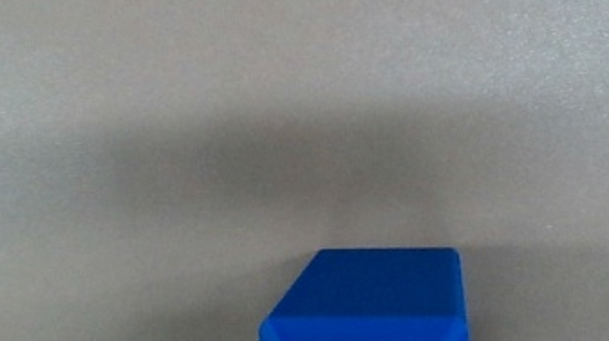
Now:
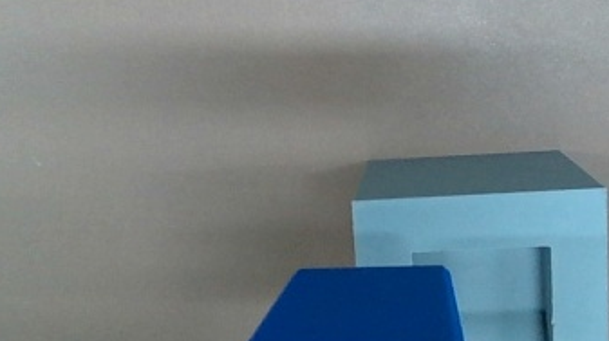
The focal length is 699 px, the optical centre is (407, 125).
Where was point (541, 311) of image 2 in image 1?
out of view
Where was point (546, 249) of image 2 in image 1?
out of view
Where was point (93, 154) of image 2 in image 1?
out of view
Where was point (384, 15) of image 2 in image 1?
out of view
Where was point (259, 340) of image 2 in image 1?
on the gripper
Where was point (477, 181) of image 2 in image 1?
out of view
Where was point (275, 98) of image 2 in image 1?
out of view
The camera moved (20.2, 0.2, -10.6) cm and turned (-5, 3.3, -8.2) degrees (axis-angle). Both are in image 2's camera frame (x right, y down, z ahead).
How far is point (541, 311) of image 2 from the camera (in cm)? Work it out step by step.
In image 1: out of view, so can't triangulate
Estimated depth ≈ 26.4 cm
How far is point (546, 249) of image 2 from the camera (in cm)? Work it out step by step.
In image 1: out of view, so can't triangulate
Estimated depth ≈ 25.5 cm
